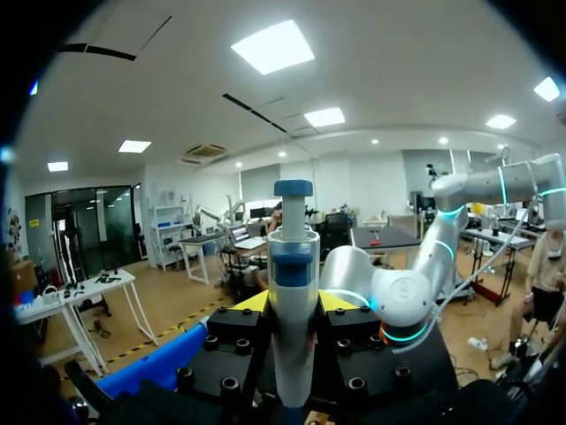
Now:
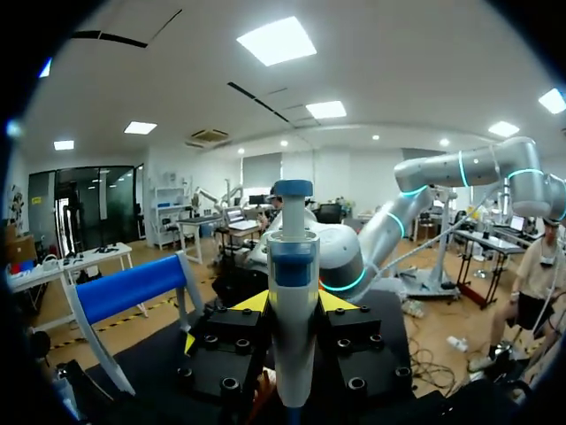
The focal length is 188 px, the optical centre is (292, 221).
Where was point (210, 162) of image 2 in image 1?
[208, 178]
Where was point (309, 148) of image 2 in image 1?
[308, 157]
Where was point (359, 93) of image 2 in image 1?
[358, 98]
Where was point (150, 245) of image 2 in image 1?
[153, 266]
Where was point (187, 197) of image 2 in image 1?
[187, 215]
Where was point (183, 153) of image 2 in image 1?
[180, 170]
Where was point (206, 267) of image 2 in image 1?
[213, 288]
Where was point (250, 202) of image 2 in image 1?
[252, 216]
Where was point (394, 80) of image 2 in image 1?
[394, 82]
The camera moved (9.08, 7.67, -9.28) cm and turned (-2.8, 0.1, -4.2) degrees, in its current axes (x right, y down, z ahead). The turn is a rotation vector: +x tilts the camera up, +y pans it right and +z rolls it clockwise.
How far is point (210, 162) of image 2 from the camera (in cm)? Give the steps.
Same point in image 1: (208, 178)
Lens distortion: too large to triangulate
Estimated depth ≈ 527.7 cm
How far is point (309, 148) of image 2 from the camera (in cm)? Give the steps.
Same point in image 1: (308, 157)
Lens distortion: small
Without the rotation = (308, 157) rotated by (2.8, -0.1, 4.2) degrees = (313, 148)
Parallax in x = 313 - 309 = 4 px, too small to triangulate
Estimated depth ≈ 527.2 cm
